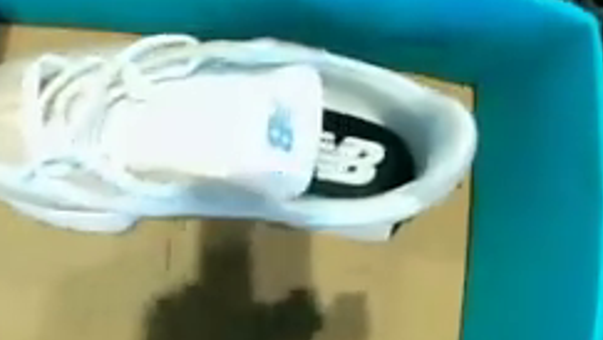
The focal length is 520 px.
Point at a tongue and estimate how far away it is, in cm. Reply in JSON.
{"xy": [212, 127], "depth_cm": 23.5}
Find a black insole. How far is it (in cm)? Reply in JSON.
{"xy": [368, 160], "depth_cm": 30.8}
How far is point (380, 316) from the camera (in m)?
0.348
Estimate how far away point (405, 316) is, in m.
0.352
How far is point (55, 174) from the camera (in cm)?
23.9
